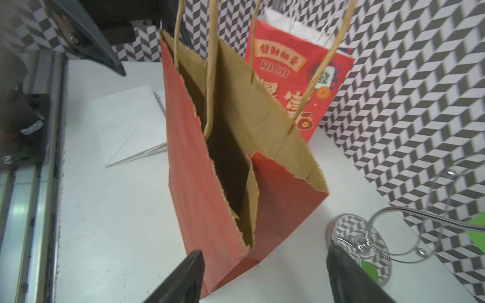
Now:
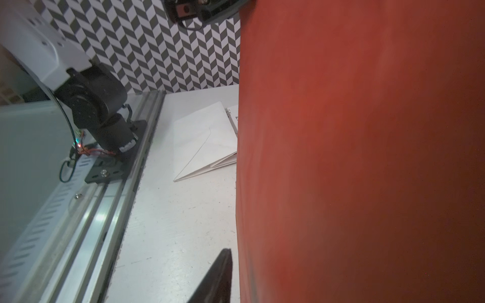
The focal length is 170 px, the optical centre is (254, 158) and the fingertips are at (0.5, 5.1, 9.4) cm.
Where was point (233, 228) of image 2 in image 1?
[172, 203]
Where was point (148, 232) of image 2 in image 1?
[87, 212]
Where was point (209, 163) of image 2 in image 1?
[143, 150]
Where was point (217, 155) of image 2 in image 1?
[151, 142]
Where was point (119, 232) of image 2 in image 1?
[49, 217]
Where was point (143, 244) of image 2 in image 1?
[84, 223]
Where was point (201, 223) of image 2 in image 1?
[142, 201]
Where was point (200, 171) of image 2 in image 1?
[134, 157]
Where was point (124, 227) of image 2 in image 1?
[55, 211]
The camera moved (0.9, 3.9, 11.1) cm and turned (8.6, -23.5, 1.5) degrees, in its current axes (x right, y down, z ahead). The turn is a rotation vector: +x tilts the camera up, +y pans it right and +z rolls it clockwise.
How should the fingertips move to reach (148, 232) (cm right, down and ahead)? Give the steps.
In image 1: (87, 212)
Lens distortion: small
Without the rotation = (87, 212) rotated by (-8.6, 23.5, -1.5) degrees = (185, 227)
Parallax in x = 185 - 148 = 37 px
Pixels from centre = 185 - 254 = -69 px
Depth = (focal length * move right - pixels from centre * move ahead) / parallax = (170 * 0.9 - (-69) * 11.1) / 37 = (153 - (-765.9)) / 37 = 918.9 / 37 = 24.8 cm
Right of the camera ~ -15.5 cm
Down from the camera ~ 10.2 cm
Offset = (right, down, depth) - fingertips = (-15.5, 10.2, 24.8) - (0.5, 5.1, 9.4) = (-16.0, 5.1, 15.4) cm
Is that point where the fingertips would close? no
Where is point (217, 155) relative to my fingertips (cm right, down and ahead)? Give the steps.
In image 1: (151, 142)
Lens distortion: small
Without the rotation = (151, 142) rotated by (-8.6, 23.5, -1.5) degrees = (231, 170)
Parallax in y = 170 - 155 = 15 px
Pixels from centre = 170 - 158 = 12 px
Depth = (focal length * move down - pixels from centre * move ahead) / parallax = (170 * 3.9 - 12 * 11.1) / 15 = (663 - 133.2) / 15 = 529.8 / 15 = 35.3 cm
Right of the camera = (x - centre x) * depth / focal length = (217 - 254) * 35.3 / 170 = -7.7 cm
Down from the camera = (y - centre y) * depth / focal length = (155 - 158) * 35.3 / 170 = -0.6 cm
Offset = (right, down, depth) - fingertips = (-7.7, -0.6, 35.3) - (0.5, 5.1, 9.4) = (-8.2, -5.7, 25.9) cm
Is that point where the fingertips would close? no
